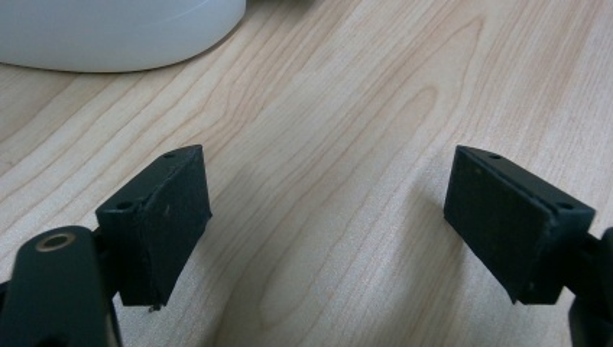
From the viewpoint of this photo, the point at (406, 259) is 10 cm away.
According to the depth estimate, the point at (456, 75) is 13 cm from the camera.
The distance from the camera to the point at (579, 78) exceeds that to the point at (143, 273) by 6 cm.
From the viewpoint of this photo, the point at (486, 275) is 10 cm away.
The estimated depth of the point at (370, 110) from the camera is 12 cm.
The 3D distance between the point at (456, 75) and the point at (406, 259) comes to 8 cm.
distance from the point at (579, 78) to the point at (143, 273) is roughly 17 cm
